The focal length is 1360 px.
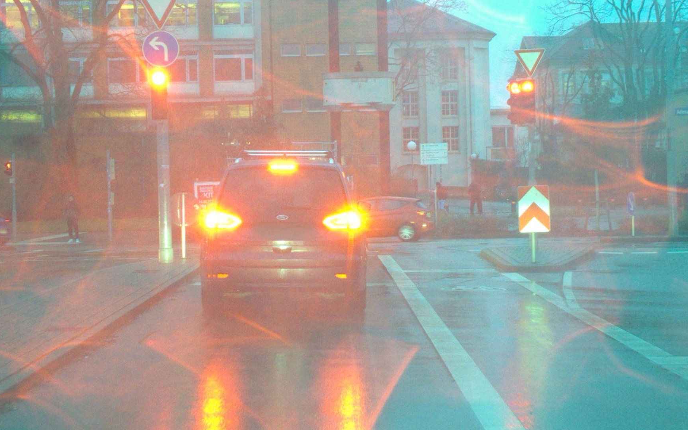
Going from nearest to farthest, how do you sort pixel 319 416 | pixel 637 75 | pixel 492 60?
pixel 319 416
pixel 637 75
pixel 492 60

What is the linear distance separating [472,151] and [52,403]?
45.7ft

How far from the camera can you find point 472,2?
25.1 meters

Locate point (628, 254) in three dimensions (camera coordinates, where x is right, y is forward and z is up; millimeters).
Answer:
(4582, 21882, -638)

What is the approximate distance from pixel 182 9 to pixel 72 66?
2.01 m

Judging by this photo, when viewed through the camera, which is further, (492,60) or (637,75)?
(492,60)

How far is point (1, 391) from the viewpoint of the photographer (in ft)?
29.5

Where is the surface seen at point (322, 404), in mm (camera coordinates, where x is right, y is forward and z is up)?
(-222, 14356, -1987)

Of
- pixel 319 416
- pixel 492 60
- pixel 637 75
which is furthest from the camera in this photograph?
pixel 492 60

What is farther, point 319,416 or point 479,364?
point 479,364

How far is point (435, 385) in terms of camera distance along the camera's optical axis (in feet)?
72.9

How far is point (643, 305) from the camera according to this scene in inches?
855

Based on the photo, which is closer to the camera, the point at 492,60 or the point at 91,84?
the point at 91,84

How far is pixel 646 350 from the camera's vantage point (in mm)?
21755

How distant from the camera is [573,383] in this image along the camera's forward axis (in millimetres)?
21882

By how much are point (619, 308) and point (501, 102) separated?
12.5 ft

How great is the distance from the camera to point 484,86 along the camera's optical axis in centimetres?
2530

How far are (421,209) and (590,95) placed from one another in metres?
4.71

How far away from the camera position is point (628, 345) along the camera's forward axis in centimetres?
2184

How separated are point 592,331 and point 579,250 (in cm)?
131

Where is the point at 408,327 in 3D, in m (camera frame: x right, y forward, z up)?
(1.06, 22.39, -1.85)

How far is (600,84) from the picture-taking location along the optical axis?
21960mm

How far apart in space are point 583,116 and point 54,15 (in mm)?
8704
